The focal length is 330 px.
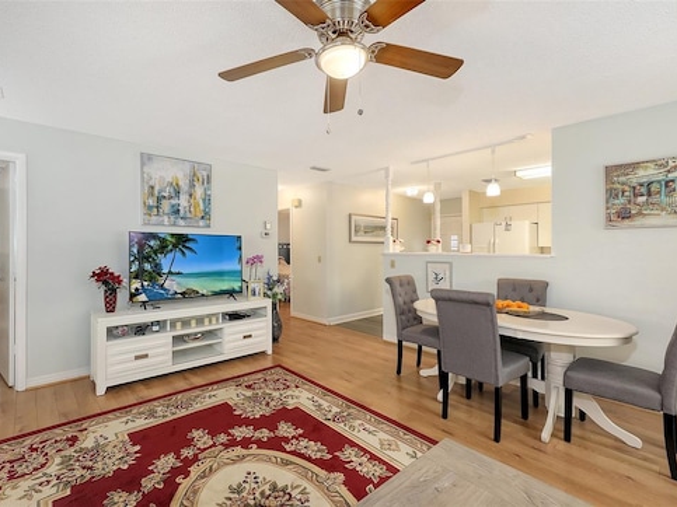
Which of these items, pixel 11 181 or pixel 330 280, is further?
pixel 330 280

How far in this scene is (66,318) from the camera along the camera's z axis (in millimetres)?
2751

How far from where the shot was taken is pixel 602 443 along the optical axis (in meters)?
2.32

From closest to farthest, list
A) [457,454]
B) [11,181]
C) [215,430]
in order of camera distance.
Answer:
[457,454] < [215,430] < [11,181]

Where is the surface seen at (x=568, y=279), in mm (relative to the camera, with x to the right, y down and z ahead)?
(2022, 236, 3255)

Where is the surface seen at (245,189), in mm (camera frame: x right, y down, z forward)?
(-1249, -829, 4141)

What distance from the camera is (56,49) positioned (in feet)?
5.39

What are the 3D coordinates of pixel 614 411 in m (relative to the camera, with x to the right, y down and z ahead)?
(2.05, 1.20, 2.79)

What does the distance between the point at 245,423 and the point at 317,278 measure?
11.5 feet

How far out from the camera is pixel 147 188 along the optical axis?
3.24 m

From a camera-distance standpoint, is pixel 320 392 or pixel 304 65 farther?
pixel 320 392

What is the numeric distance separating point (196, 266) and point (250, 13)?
253 cm

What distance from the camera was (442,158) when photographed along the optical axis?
428 cm

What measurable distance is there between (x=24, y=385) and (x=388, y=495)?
3223 millimetres

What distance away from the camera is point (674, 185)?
2839mm

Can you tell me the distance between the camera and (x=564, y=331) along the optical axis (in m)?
2.20

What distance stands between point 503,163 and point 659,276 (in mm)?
2198

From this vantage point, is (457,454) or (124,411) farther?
(124,411)

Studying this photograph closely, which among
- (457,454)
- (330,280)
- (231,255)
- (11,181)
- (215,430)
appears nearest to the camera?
(457,454)

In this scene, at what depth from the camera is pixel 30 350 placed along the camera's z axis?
8.39 ft

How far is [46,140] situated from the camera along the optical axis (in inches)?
104

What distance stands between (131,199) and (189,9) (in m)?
2.32

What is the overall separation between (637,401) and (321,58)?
8.24 ft
